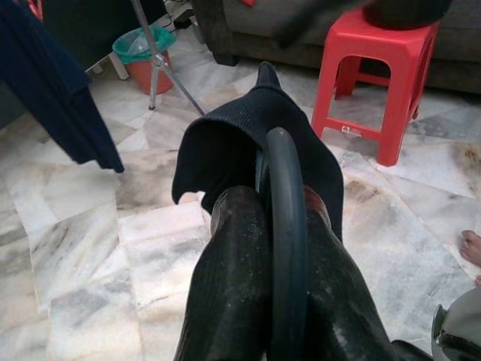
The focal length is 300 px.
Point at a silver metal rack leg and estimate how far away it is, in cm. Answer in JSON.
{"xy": [159, 63], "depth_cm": 121.2}
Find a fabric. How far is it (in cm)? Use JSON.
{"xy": [37, 69], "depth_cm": 81.8}
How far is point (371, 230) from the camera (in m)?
0.953
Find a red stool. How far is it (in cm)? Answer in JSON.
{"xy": [353, 39], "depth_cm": 93.9}
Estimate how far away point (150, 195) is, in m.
1.171
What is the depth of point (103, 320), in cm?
89.9
